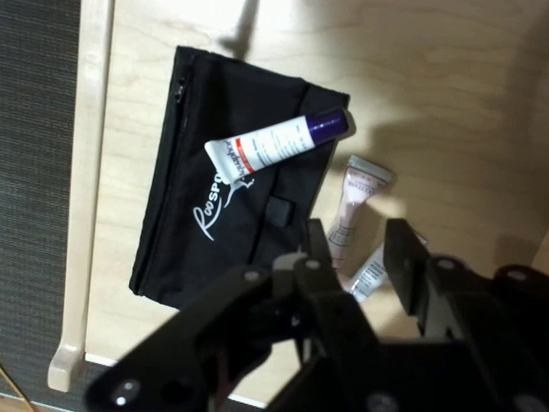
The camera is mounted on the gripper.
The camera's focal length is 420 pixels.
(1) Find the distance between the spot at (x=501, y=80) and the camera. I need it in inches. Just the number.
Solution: 9
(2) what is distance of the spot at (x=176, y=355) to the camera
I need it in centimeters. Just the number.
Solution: 9
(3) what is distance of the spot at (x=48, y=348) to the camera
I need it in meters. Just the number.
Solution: 1.28
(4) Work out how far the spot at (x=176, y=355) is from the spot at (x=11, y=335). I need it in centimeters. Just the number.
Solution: 147
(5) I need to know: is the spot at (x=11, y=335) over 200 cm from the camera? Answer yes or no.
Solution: No
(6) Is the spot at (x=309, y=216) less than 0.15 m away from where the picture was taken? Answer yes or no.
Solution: No
